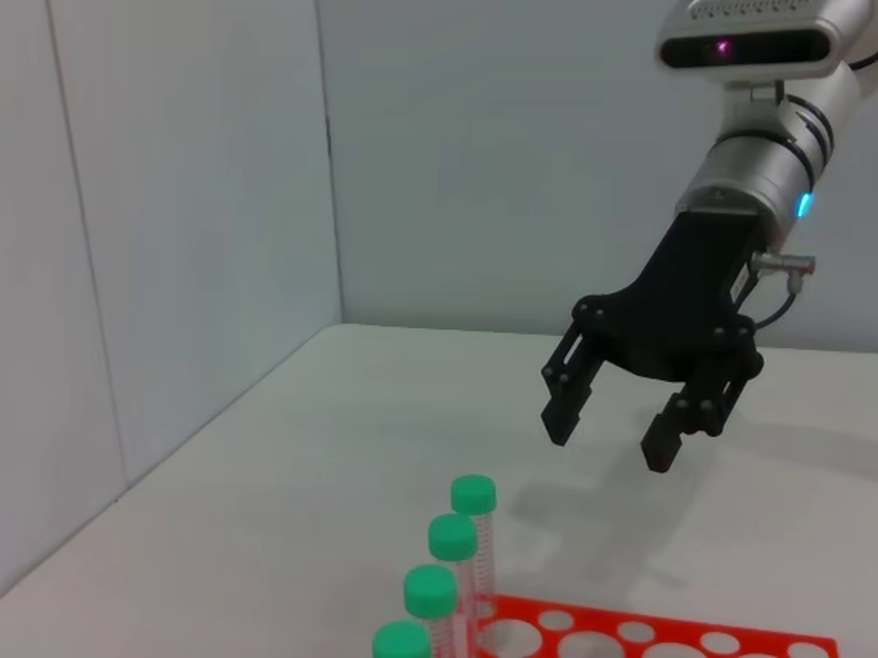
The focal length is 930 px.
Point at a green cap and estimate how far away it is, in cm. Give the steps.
Location: (430, 585)
Edge pixels: (430, 565), (430, 618)
Apparent size = 618 - 565 = 53 px
Physical size ~ 2.1 cm
Depth = focal length * physical size / apparent size = 930 * 2.1 / 53 = 36.8 cm
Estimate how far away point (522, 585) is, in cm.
55.4
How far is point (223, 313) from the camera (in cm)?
79.5
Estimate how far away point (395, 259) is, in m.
0.99
